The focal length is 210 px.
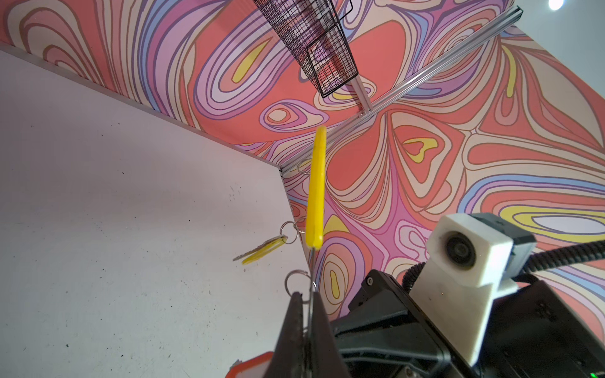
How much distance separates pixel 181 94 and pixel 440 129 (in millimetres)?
806

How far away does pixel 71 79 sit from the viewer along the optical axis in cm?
42.0

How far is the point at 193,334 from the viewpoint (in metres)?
0.384

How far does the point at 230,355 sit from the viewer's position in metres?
0.423

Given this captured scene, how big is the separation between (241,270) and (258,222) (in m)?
0.165

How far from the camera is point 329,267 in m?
0.833

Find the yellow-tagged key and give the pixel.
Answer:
(262, 252)

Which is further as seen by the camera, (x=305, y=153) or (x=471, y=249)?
(x=305, y=153)

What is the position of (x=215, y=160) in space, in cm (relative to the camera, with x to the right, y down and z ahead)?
(-26.8, -7.0, 64.0)

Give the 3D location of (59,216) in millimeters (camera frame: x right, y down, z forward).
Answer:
(-361, 42, 311)

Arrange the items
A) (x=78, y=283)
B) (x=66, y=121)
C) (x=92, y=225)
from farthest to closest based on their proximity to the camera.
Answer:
(x=66, y=121)
(x=92, y=225)
(x=78, y=283)

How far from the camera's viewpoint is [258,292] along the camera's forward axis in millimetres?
550

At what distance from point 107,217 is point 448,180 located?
2.831 ft

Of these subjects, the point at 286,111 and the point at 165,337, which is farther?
the point at 286,111

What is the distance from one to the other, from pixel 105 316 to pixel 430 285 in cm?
42.1

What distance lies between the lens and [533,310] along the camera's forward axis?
0.151 m

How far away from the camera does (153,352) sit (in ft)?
1.082

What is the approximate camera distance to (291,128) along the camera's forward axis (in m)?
0.821
